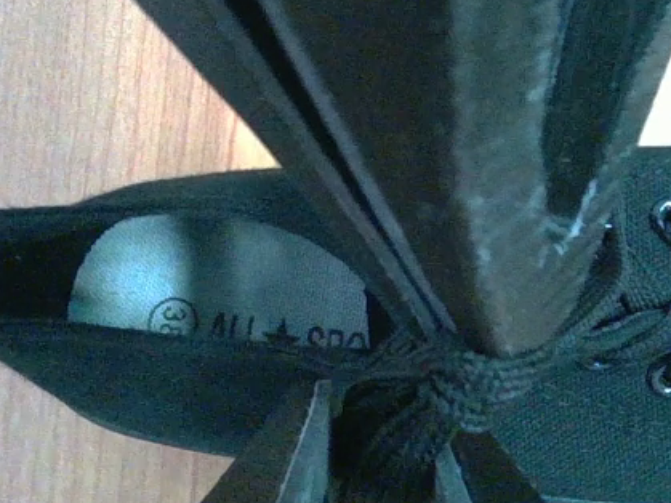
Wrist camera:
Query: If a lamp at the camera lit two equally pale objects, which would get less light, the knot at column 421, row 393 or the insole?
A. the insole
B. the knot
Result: A. the insole
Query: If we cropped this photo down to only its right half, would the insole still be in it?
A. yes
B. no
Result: B. no
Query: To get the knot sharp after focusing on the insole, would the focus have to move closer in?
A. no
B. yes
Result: B. yes
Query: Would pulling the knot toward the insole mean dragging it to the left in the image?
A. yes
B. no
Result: A. yes
